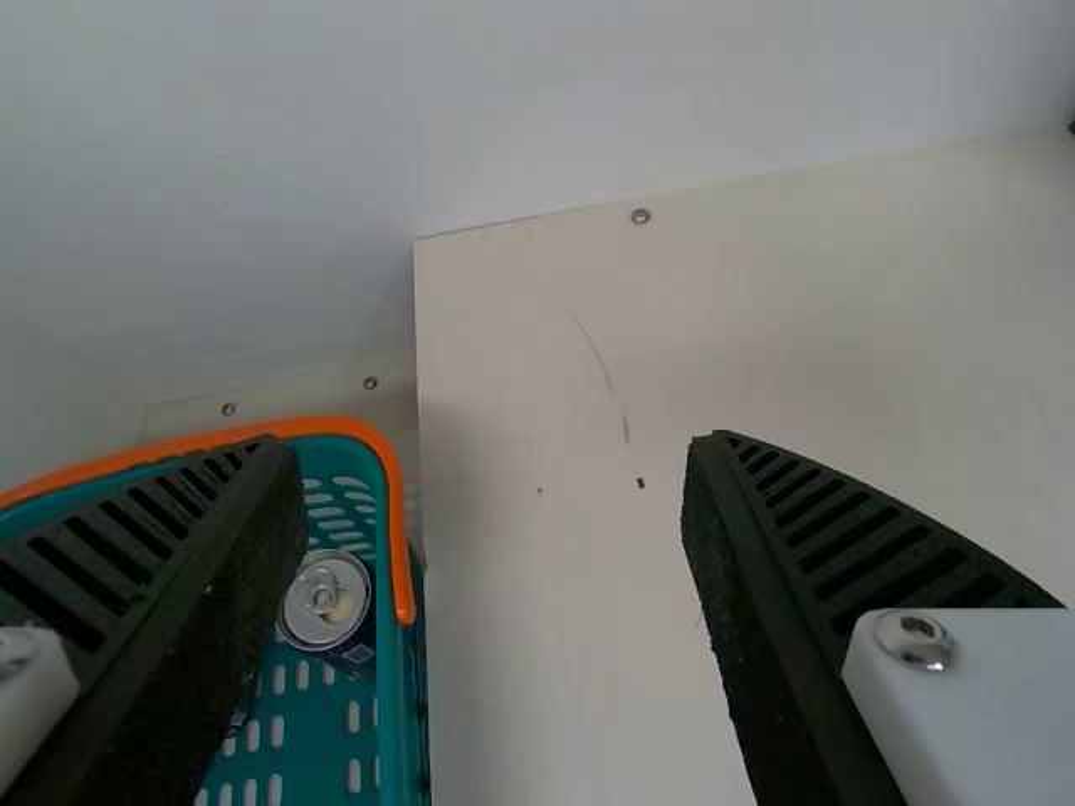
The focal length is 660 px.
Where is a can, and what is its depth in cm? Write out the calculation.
Location: (326, 620)
Edge pixels: (326, 551), (326, 662)
Span in the image = 662 − 551 = 111 px
Real span ≈ 5.7 cm
Depth = focal length × real span / span in the image = 660 × 5.7 / 111 = 33.9 cm
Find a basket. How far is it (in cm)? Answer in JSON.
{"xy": [330, 739], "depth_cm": 45.2}
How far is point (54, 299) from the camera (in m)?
0.495
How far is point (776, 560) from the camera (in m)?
0.086
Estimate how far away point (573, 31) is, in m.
0.371
